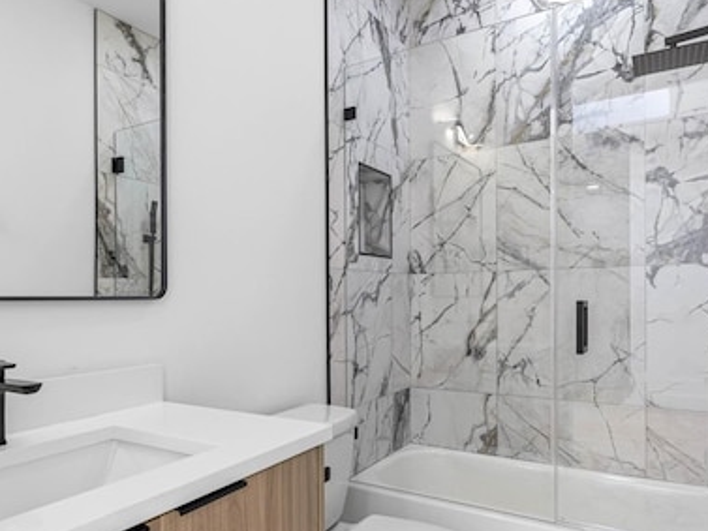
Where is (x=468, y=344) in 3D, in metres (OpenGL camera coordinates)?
(0.50, -0.35, -2.67)

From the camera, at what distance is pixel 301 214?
7.03ft

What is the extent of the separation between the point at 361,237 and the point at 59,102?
4.87ft

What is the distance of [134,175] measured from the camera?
141 centimetres

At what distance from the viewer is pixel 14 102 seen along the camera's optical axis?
115 cm

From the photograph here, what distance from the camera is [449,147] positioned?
8.83 ft

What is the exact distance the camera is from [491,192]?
2.59 metres

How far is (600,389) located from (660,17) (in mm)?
1324

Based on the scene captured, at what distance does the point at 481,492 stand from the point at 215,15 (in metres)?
2.05

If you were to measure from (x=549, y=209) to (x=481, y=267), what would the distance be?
401mm

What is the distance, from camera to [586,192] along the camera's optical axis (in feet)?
7.36

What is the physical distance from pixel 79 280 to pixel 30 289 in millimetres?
122

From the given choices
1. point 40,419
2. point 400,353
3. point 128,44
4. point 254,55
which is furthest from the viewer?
point 400,353

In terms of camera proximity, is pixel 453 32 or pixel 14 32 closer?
pixel 14 32

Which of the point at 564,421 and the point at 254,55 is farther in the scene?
the point at 564,421

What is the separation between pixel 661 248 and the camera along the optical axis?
217cm

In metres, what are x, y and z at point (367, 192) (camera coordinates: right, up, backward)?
(0.05, 0.32, -2.60)

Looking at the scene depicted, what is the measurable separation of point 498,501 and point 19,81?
220cm

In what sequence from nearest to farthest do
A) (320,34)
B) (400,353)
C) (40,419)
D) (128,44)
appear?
1. (40,419)
2. (128,44)
3. (320,34)
4. (400,353)

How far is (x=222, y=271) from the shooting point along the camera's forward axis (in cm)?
171

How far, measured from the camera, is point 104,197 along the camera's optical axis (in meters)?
1.33

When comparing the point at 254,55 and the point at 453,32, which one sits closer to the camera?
the point at 254,55

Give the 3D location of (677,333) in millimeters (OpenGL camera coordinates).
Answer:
(1102, -236, -2154)
